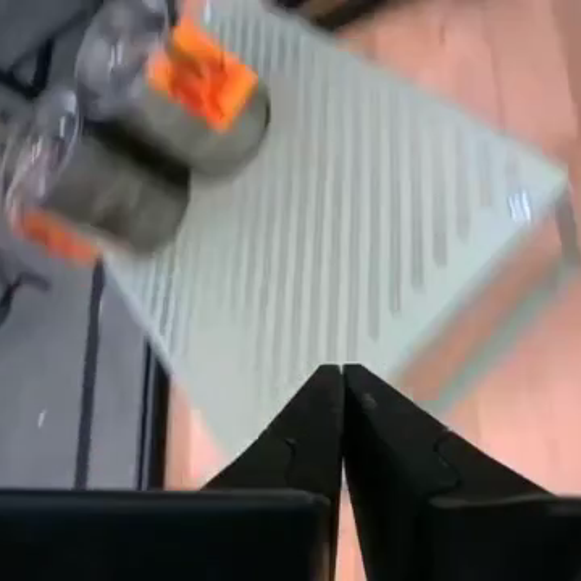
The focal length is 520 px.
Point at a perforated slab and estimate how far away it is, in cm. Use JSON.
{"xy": [342, 244], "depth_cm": 27.8}
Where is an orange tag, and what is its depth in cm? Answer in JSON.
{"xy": [196, 71], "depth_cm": 26.7}
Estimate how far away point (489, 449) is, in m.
0.336
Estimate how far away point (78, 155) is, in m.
0.288
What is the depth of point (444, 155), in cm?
25.7
